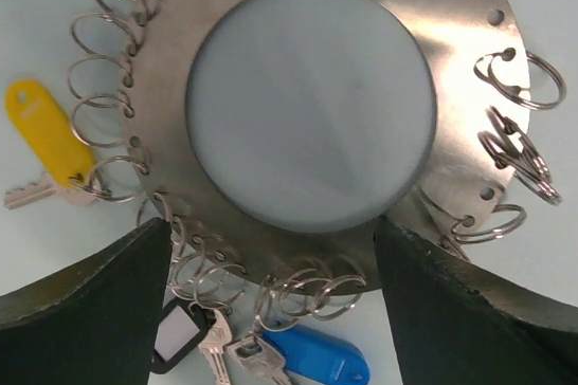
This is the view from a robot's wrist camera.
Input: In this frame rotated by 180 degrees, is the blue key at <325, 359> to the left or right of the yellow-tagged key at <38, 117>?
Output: left
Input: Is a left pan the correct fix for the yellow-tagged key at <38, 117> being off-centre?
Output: yes
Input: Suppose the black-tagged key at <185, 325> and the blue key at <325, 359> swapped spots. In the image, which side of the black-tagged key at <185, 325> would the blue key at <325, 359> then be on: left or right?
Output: left
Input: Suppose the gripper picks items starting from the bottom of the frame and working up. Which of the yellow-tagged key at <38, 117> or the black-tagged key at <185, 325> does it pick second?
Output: the yellow-tagged key
